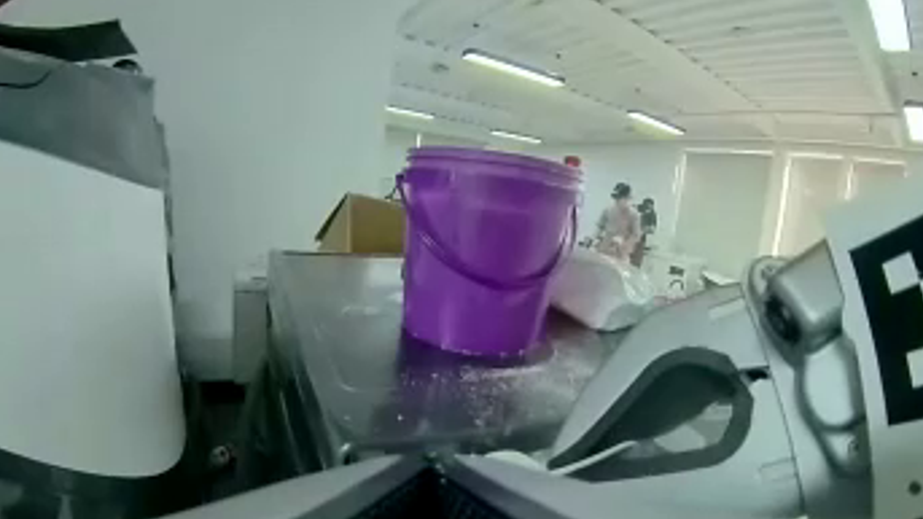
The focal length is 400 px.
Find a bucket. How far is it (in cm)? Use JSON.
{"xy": [491, 221], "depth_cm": 30.4}
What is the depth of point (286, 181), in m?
1.56
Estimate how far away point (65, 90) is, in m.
0.24
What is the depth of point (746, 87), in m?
3.42
